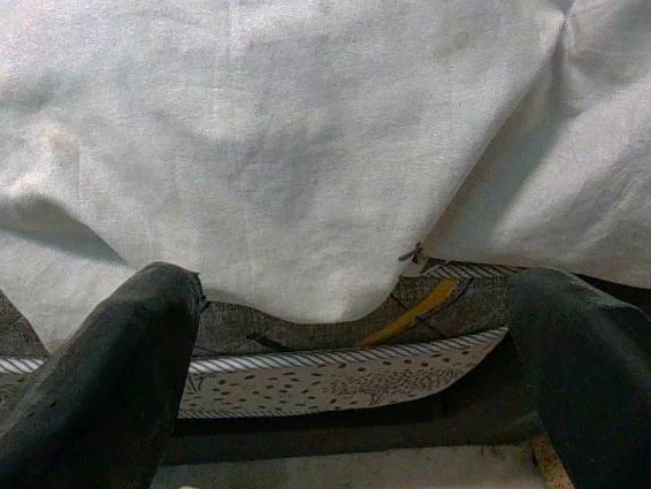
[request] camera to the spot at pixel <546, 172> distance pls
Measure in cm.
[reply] 19.6 cm
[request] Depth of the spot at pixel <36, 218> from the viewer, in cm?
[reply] 20.1 cm
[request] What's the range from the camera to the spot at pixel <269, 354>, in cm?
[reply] 29.6 cm
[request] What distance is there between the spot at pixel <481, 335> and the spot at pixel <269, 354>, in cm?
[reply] 14.7 cm
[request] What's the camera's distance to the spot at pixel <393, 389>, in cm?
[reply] 39.9 cm
